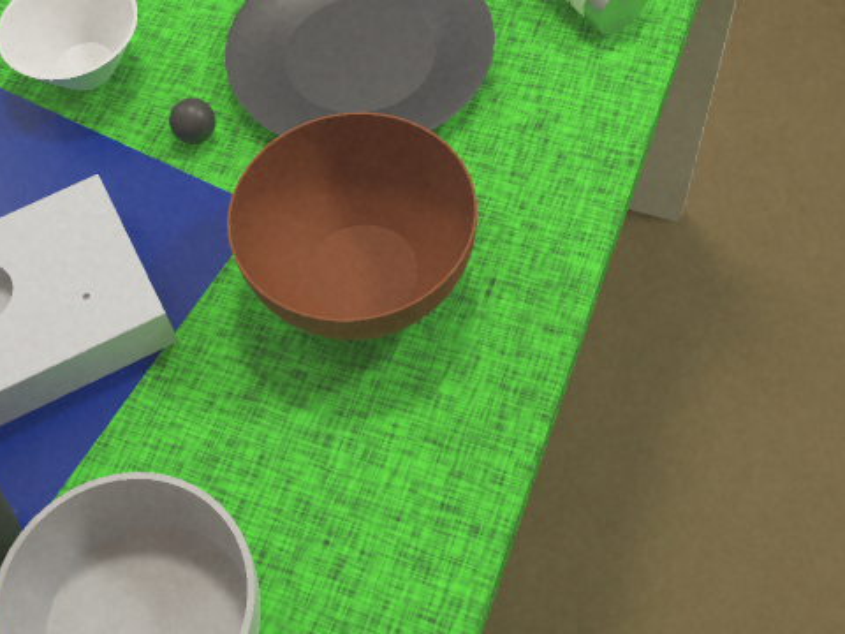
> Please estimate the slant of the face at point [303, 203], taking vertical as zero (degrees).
about 40°
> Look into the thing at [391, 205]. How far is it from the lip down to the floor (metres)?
about 0.063 meters
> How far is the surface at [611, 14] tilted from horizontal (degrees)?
about 89°
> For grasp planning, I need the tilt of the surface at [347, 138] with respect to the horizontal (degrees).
about 78°
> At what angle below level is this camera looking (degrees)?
about 61°
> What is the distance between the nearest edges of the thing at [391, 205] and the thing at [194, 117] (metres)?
about 0.077 meters
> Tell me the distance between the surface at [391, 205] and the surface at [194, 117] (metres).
about 0.137 meters
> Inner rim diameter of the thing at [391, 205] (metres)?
about 0.134 meters
